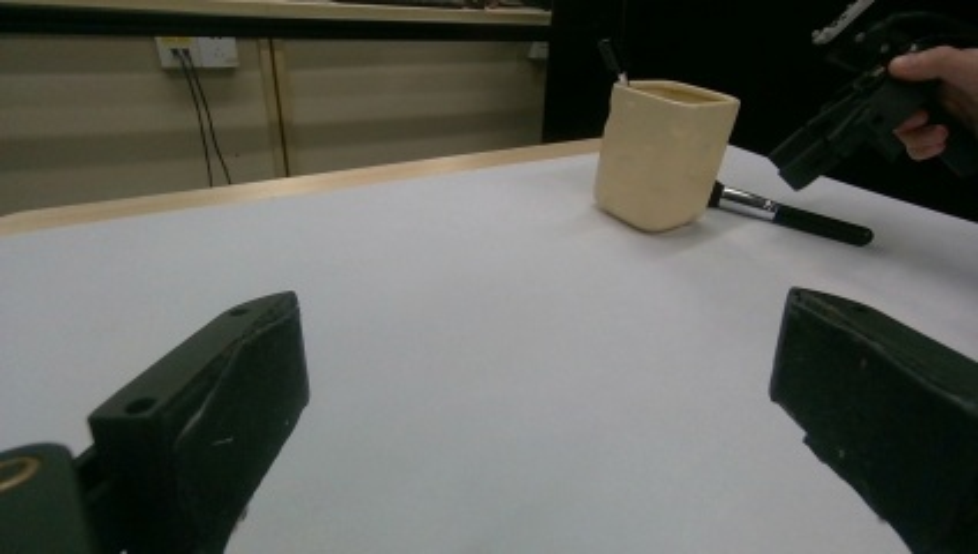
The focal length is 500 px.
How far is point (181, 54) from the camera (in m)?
1.180
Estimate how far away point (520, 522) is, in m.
0.191
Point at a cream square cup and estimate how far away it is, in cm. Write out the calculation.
Location: (670, 118)
Edge pixels: (604, 140), (715, 170)
Size in the image = sqrt((715 - 604)^2 + (170 - 140)^2) = 115 px
Actual size: about 9.3 cm
Depth = focal length * actual size / size in the image = 500 * 9.3 / 115 = 40.4 cm
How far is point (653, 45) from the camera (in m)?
1.358
